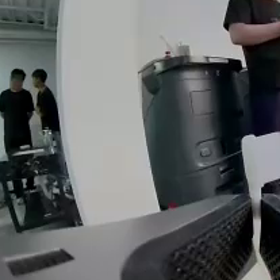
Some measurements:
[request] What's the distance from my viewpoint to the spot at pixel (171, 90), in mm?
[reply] 989mm.
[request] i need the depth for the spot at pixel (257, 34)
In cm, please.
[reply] 71.6cm.
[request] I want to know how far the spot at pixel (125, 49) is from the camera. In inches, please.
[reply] 26.6in.
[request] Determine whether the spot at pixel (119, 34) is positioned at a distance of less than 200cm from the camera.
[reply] Yep.
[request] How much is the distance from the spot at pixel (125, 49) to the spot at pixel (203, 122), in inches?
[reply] 20.8in.
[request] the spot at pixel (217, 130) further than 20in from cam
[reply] Yep.
